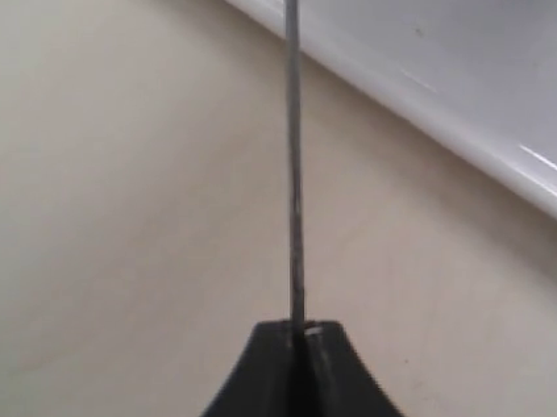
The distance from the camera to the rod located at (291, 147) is 8.8 inches.
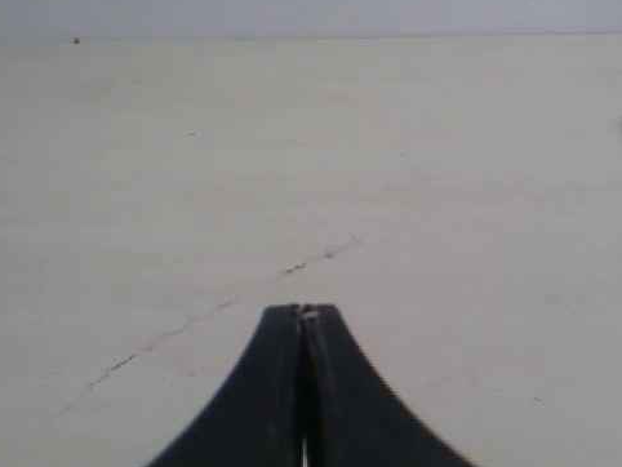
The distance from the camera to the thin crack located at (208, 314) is 14.0 inches.
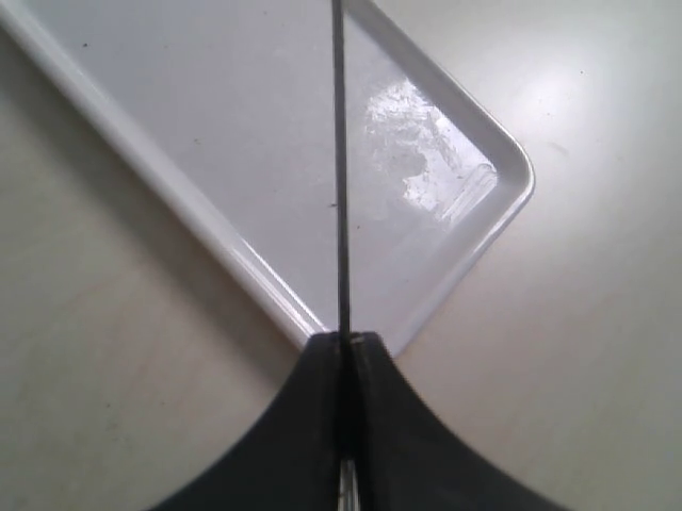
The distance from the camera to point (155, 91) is 9.4 inches.
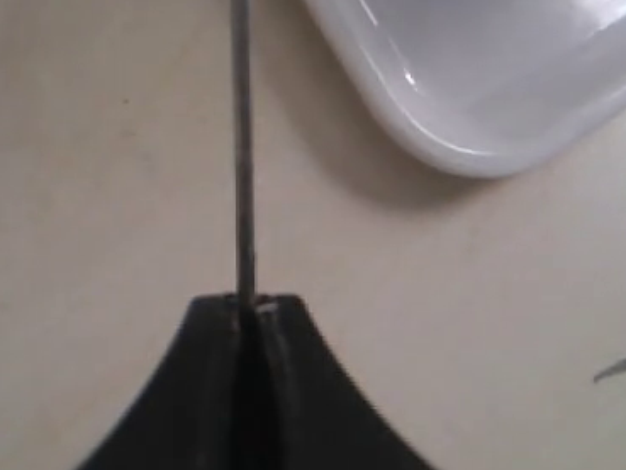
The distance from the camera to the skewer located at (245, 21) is 7.4 inches.
